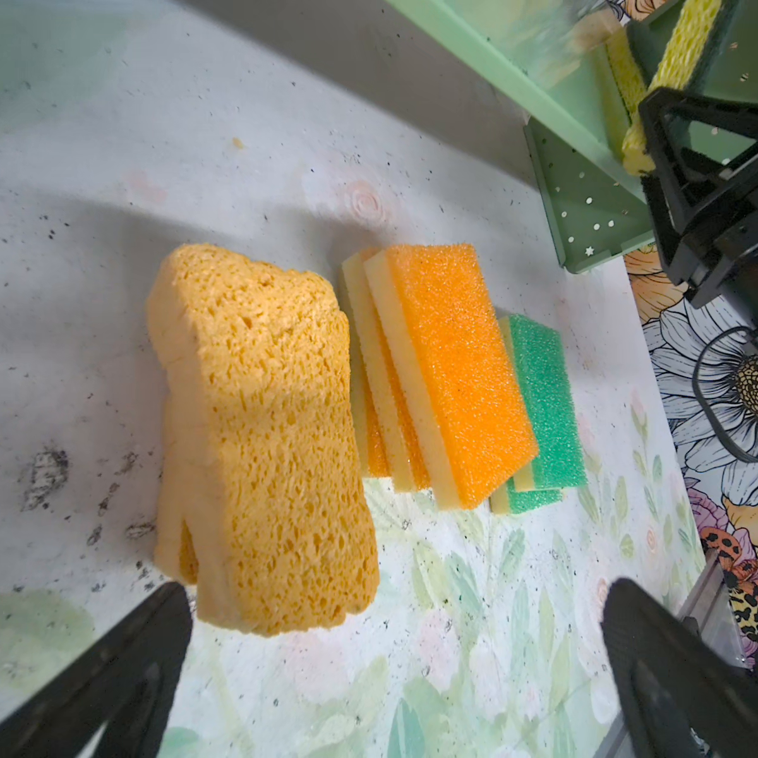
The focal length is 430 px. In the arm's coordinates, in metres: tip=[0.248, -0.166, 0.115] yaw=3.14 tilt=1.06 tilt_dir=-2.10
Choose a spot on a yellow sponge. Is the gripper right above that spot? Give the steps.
Yellow sponge: at (248, 324)
Spot straight below the gripper: (294, 598)
Error right in the image ≈ -0.024 m
Error up in the image ≈ 0.074 m
Image right, in the arm's axes = (cos(yaw), sin(yaw)) = (cos(3.14), sin(3.14)) = (-1.000, 0.002)
Image up, in the arm's axes = (-sin(yaw), cos(yaw)) = (-0.002, -1.000)
Move = error right × image right + error up × image up = -0.024 × (-1.000, 0.002) + 0.074 × (-0.002, -1.000) = (0.024, -0.074) m
Target = tip + move = (0.248, -0.166) + (0.024, -0.074) = (0.272, -0.240) m
Distance to move = √(0.024² + (-0.074)²) = 0.078 m
Lined up (within 0.02 m)? 0.078 ≥ 0.02, so no
